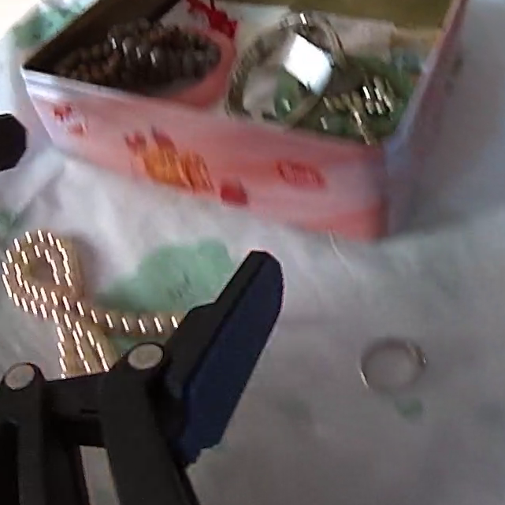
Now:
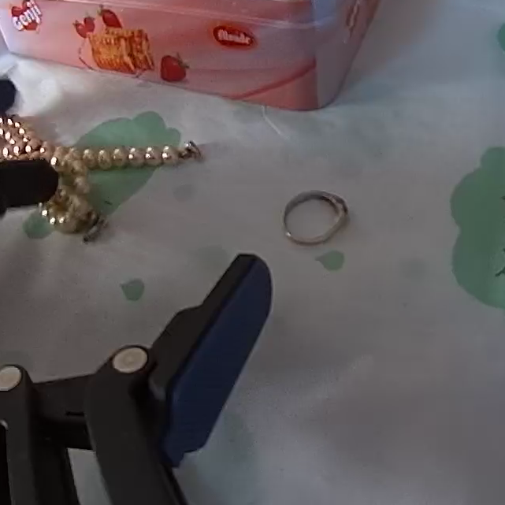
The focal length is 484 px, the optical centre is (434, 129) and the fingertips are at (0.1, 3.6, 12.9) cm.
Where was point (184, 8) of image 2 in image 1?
[245, 142]
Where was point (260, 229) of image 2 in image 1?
[338, 374]
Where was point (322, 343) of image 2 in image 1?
[405, 490]
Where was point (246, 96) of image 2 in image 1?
[313, 225]
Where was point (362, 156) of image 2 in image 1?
[436, 297]
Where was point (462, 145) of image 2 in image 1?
out of view
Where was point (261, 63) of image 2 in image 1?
[329, 200]
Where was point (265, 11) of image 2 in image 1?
[333, 154]
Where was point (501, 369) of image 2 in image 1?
out of view
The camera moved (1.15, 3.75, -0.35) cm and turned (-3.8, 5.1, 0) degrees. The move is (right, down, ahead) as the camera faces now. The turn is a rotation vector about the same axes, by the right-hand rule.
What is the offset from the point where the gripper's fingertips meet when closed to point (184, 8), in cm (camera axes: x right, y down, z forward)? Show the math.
Match in image 1: (245, 142)
Lens distortion: too large to triangulate
Depth ≈ 15.1 cm
Right of the camera ≈ -8.8 cm
Down from the camera ≈ -4.3 cm
From the fingertips = (right, down, depth) − fingertips = (-8.8, -4.3, 15.1) − (0.1, 3.6, 12.9) = (-8.9, -7.9, 2.2) cm
If I closed now, would that point be between the fingertips? no
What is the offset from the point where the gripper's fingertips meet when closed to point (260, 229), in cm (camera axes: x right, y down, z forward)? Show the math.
Match in image 1: (338, 374)
Lens distortion: too large to triangulate
Depth ≈ 14.0 cm
Right of the camera ≈ -5.4 cm
Down from the camera ≈ 3.1 cm
From the fingertips = (right, down, depth) − fingertips = (-5.4, 3.1, 14.0) − (0.1, 3.6, 12.9) = (-5.5, -0.5, 1.1) cm
If I closed now, would that point be between the fingertips? no
